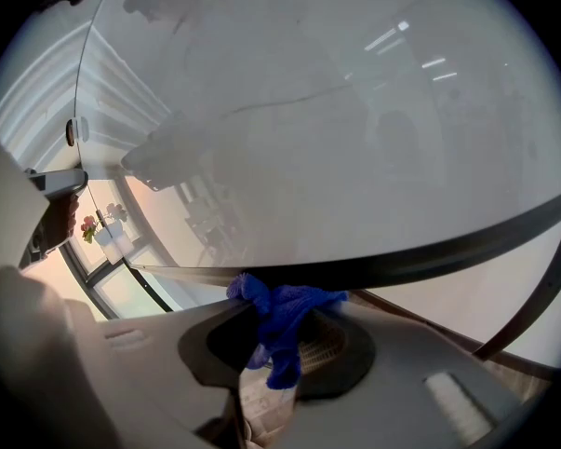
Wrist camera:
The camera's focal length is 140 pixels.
Input: Would the blue cloth be more than 40 millimetres from the camera in this shot?
Output: yes
Input: Distance of point column 270, row 159 from the lens?
Output: 58 millimetres
Input: Given 220 millimetres, is point column 334, row 300 nearer the camera than that?
Output: yes
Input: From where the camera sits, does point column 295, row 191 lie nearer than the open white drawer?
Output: I can't see the open white drawer here.
